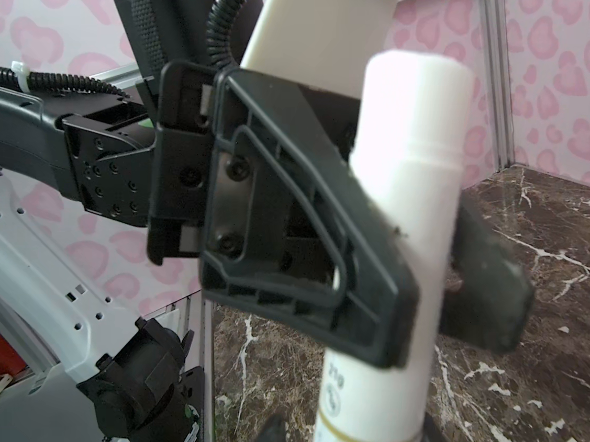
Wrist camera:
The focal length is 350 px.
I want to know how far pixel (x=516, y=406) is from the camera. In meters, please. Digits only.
0.328

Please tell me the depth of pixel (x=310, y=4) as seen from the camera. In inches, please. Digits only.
4.6

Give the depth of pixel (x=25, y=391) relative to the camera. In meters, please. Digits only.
0.668

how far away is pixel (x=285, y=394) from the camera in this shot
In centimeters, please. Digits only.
45.5

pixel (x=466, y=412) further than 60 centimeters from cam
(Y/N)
N

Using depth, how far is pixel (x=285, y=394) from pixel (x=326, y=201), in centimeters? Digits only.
43.7

